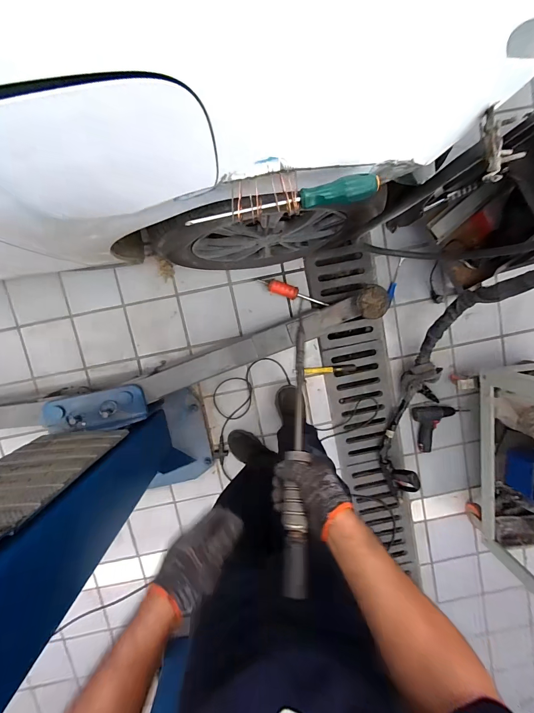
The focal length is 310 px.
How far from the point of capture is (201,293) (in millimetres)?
1187

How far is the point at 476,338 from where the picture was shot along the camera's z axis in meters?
1.265

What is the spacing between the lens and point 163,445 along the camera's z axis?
3.730ft

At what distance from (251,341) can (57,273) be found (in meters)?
0.763

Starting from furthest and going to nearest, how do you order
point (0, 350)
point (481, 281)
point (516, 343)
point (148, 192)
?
point (516, 343) > point (0, 350) > point (481, 281) > point (148, 192)

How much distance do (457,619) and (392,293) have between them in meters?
1.490

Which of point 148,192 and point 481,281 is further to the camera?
point 481,281

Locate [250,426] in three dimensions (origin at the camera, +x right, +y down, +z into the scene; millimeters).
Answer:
(-67, 289, 1265)

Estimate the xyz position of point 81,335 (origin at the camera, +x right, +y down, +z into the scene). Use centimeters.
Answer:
(-72.5, -8.0, 119.1)

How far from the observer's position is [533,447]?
109.3 centimetres

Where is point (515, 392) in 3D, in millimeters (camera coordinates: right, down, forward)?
(870, 127, 1070)

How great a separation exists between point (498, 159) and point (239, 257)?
0.727m

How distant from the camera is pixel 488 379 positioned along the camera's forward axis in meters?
1.086

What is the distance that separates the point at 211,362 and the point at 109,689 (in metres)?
0.840

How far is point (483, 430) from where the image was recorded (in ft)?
3.766

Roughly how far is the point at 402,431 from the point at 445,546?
1.857ft

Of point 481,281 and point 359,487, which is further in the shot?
point 359,487

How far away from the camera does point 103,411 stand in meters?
0.985

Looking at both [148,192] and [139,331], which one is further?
[139,331]

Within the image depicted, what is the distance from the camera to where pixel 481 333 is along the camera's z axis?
1252 mm

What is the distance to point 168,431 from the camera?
1.209 meters

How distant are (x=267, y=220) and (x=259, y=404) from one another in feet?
2.475

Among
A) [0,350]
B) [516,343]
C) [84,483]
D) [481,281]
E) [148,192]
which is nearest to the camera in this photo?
[148,192]
